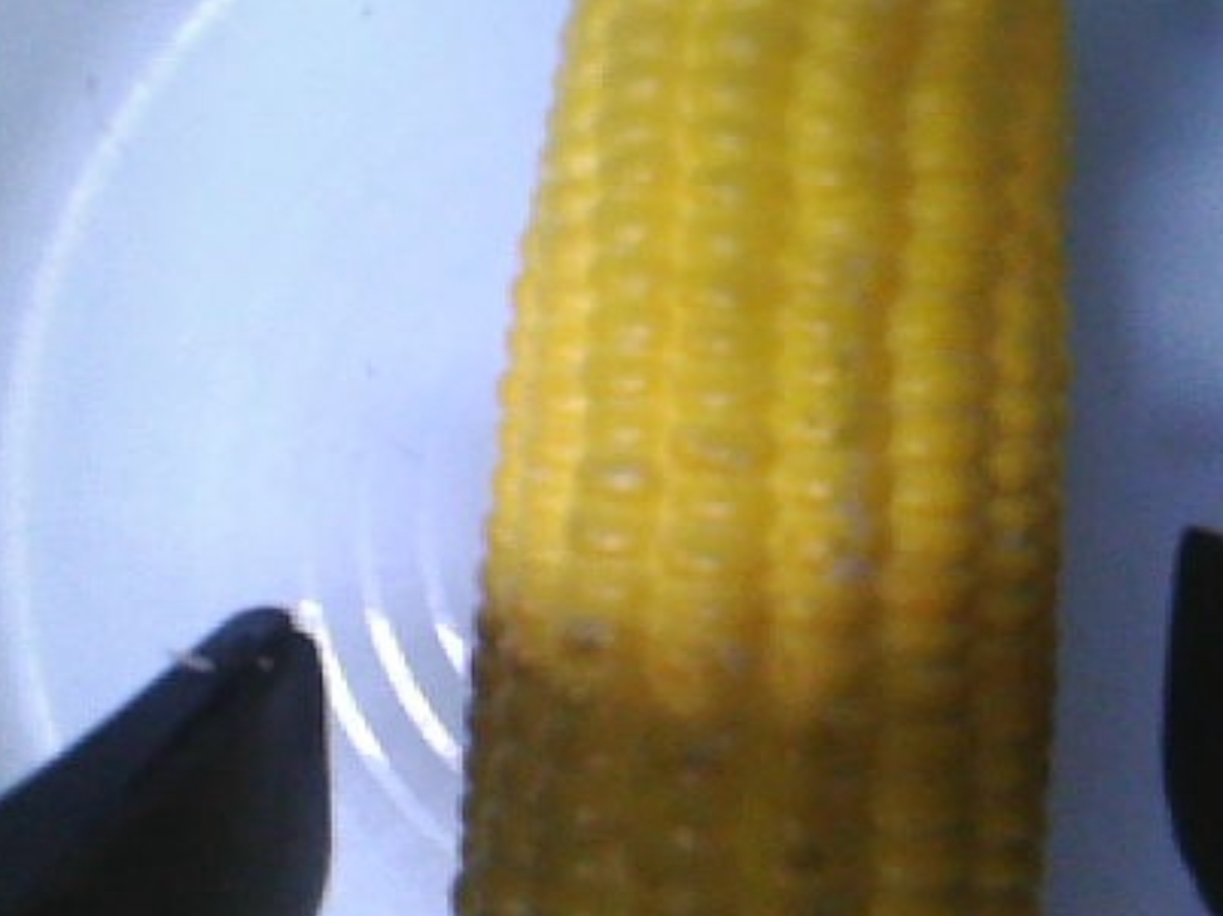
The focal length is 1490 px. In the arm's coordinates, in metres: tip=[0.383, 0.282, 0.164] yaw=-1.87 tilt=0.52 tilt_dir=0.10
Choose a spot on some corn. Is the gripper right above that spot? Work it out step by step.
Corn: pixel (783, 366)
Spot straight below the gripper: (764, 708)
Offset right in the image ≈ 0.004 m
Offset up in the image ≈ 0.026 m
Image right, in the arm's axes = (cos(yaw), sin(yaw)) = (cos(-1.87), sin(-1.87)) = (-0.295, -0.956)
Image up, in the arm's axes = (-sin(yaw), cos(yaw)) = (0.956, -0.295)
Move = offset right × image right + offset up × image up = 0.004 × (-0.295, -0.956) + 0.026 × (0.956, -0.295) = (0.024, -0.011) m
Target = tip + move = (0.383, 0.282) + (0.024, -0.011) = (0.407, 0.271) m
Distance to move = √(0.024² + (-0.011)²) = 0.026 m
Lined up (within 0.02 m)? 0.026 ≥ 0.02, so no
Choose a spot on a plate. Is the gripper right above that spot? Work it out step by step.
Plate: pixel (132, 302)
Spot straight below the gripper: (764, 708)
Offset right in the image ≈ -0.078 m
Offset up in the image ≈ 0.039 m
Image right, in the arm's axes = (cos(yaw), sin(yaw)) = (cos(-1.87), sin(-1.87)) = (-0.295, -0.956)
Image up, in the arm's axes = (-sin(yaw), cos(yaw)) = (0.956, -0.295)
Move = offset right × image right + offset up × image up = -0.078 × (-0.295, -0.956) + 0.039 × (0.956, -0.295) = (0.060, 0.063) m
Target = tip + move = (0.383, 0.282) + (0.060, 0.063) = (0.443, 0.345) m
Distance to move = √(0.060² + 0.063²) = 0.087 m
Lined up (within 0.02 m)? 0.087 ≥ 0.02, so no
